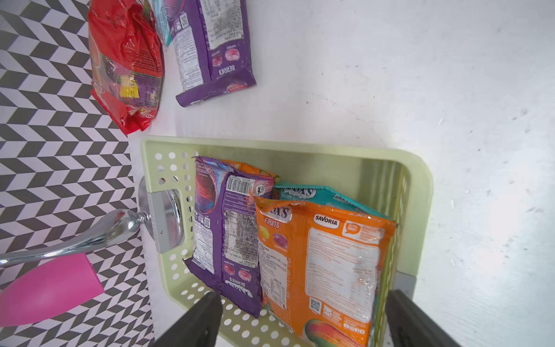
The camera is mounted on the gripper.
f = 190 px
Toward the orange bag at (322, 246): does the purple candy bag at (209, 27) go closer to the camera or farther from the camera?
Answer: closer
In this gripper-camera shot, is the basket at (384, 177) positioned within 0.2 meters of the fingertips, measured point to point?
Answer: yes
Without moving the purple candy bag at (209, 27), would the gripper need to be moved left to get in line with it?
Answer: yes
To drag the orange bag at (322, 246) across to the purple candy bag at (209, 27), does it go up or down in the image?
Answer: up
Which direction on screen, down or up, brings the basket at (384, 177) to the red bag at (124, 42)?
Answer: up
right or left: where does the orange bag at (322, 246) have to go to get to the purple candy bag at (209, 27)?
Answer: left
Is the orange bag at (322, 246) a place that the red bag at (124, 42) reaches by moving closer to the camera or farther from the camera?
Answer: closer
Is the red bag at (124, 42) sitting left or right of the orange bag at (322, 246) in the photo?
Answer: left
